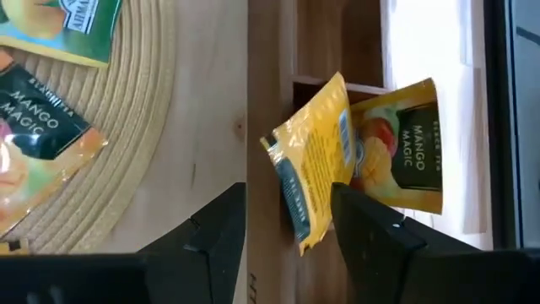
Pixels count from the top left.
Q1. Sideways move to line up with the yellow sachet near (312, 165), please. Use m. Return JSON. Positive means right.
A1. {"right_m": 0.009}

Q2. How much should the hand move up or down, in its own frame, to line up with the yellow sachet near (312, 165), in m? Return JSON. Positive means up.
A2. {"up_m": 0.007}

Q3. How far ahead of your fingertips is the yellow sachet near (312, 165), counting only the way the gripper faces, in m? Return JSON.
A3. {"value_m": 0.017}

